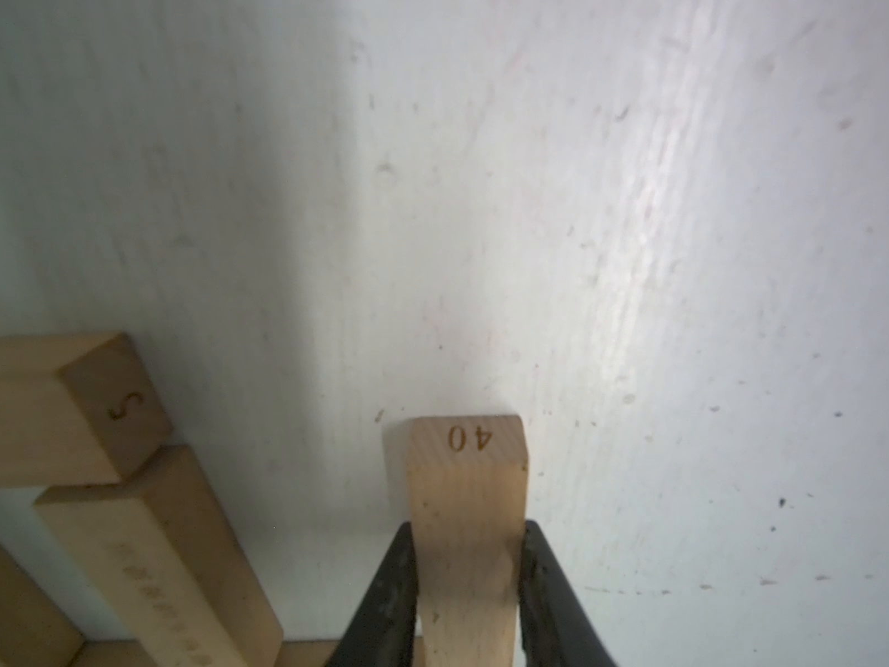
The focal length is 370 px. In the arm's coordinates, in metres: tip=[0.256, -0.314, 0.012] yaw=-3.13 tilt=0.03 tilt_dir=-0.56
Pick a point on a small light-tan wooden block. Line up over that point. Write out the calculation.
Small light-tan wooden block: pixel (468, 457)
Going straight down, the gripper lands at: (474, 540)
Offset right in the picture ≈ -0.001 m
Offset up in the picture ≈ 0.033 m
Picture right, in the arm's axes = (cos(yaw), sin(yaw)) = (cos(-3.13), sin(-3.13)) = (-1.000, -0.012)
Picture up, in the arm's axes = (-sin(yaw), cos(yaw)) = (0.012, -1.000)
Move = offset right × picture right + offset up × picture up = -0.001 × (-1.000, -0.012) + 0.033 × (0.012, -1.000) = (0.001, -0.033) m
New position = tip + move = (0.256, -0.314) + (0.001, -0.033) = (0.257, -0.347) m
Distance to move = √(0.001² + (-0.033)²) = 0.033 m
Already lined up (within 0.02 m)? 0.033 ≥ 0.02, so no
